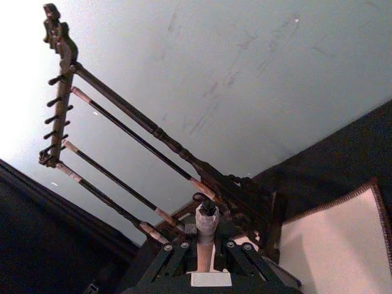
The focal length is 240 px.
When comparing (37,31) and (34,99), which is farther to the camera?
(34,99)

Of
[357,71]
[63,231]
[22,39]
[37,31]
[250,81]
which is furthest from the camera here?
[63,231]

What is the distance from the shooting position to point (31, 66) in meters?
0.557

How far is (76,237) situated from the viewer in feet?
3.428

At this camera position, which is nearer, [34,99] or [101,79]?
[101,79]

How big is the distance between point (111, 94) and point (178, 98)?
0.584 feet

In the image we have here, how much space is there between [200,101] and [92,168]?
517 millimetres

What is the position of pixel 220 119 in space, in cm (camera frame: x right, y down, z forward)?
(4.7, -5.1, 43.7)

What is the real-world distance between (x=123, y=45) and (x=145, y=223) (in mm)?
325

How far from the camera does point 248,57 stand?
0.343 meters

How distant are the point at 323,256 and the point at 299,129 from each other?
21.0cm

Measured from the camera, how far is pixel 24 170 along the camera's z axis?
1.063 meters

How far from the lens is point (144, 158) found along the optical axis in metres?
0.620

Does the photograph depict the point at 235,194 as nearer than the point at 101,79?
Yes

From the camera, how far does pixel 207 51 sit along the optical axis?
36.0cm

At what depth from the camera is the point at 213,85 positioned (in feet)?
1.296

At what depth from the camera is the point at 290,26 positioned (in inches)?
11.65

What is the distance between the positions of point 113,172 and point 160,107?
356 millimetres

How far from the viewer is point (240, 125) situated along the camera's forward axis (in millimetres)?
429

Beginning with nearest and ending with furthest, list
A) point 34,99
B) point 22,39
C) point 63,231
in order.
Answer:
point 22,39 < point 34,99 < point 63,231

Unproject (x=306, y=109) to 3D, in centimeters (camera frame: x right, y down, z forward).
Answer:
(16.8, -5.6, 36.0)

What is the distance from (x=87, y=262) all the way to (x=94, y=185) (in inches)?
15.64

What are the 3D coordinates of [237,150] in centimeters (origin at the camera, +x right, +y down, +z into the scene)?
(8.5, 0.6, 47.2)
